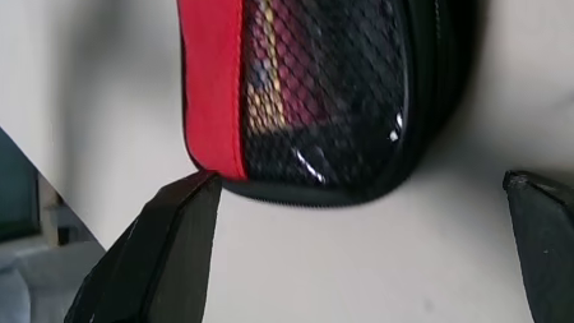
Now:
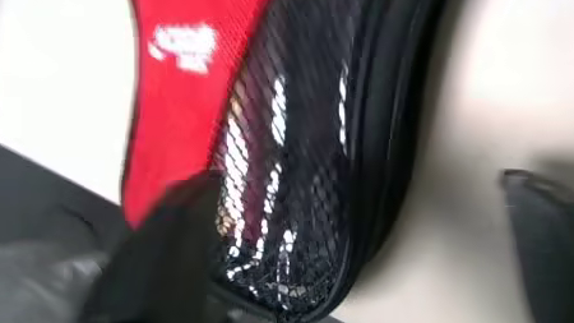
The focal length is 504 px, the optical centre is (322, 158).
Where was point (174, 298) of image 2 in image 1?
on the gripper
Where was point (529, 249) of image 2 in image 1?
on the gripper
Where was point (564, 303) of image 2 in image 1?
on the gripper
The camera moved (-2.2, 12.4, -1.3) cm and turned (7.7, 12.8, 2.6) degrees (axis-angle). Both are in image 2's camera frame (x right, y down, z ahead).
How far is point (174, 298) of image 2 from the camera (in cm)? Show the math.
In image 1: it moves with the camera, so can't triangulate
Depth by eye ≈ 9.2 cm
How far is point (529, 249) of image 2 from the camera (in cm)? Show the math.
In image 1: it moves with the camera, so can't triangulate
Depth by eye ≈ 10.9 cm
